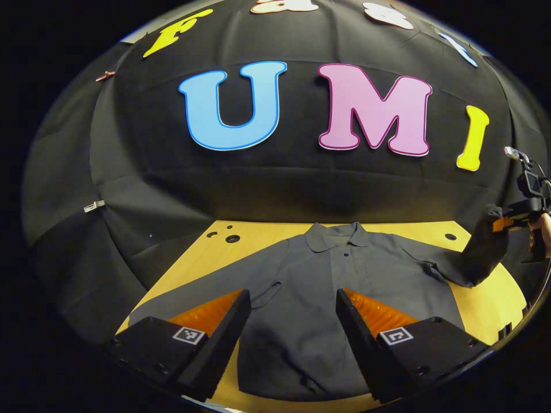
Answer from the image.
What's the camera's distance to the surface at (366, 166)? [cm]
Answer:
roughly 49.4 cm
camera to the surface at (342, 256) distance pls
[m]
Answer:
roughly 0.492 m
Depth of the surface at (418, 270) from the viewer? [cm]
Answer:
roughly 36.2 cm
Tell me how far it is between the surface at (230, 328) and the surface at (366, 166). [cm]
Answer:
roughly 55.3 cm
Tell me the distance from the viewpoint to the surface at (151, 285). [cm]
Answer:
roughly 62.8 cm
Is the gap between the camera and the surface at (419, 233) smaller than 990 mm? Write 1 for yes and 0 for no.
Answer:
1
